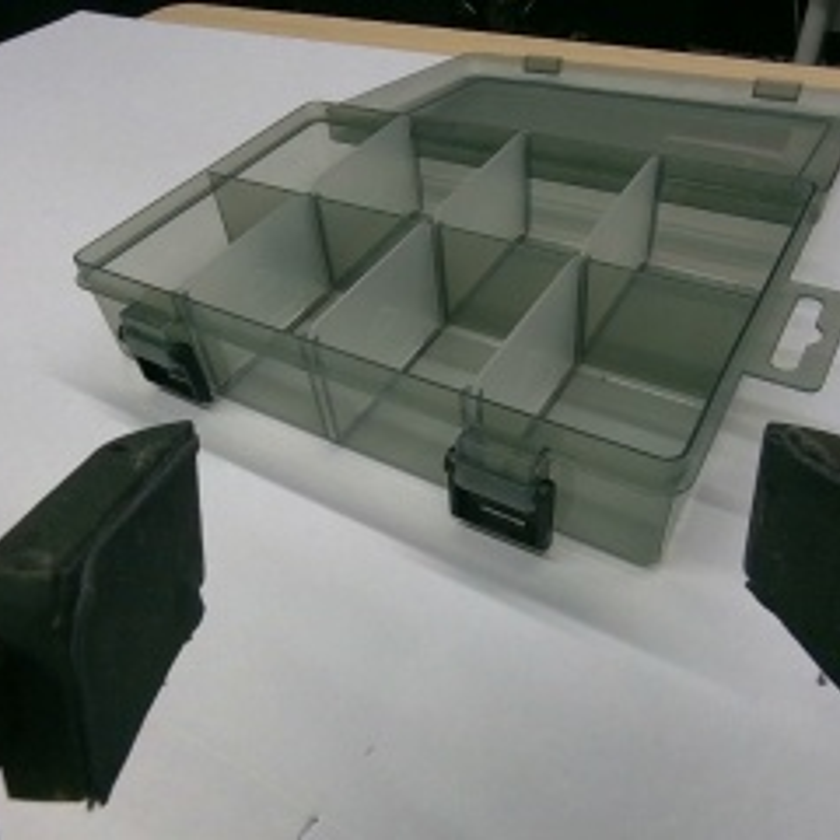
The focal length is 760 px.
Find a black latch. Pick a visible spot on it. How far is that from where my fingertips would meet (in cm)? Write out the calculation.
Where the fingertips would meet: at (468, 463), depth ≈ 11.2 cm
Black latch: at (498, 481), depth ≈ 17.7 cm
Forward = object depth - fingertip depth = 17.7 - 11.2 = 6.5 cm
Right of the fingertips ≈ 1.2 cm
Down from the fingertips ≈ 0.8 cm
Total distance = √(forward² + right² + down²) = √(6.5² + 1.2² + 0.8²) = 6.7 cm
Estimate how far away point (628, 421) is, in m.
0.22
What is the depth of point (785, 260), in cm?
20.5
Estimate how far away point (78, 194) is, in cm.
36.5
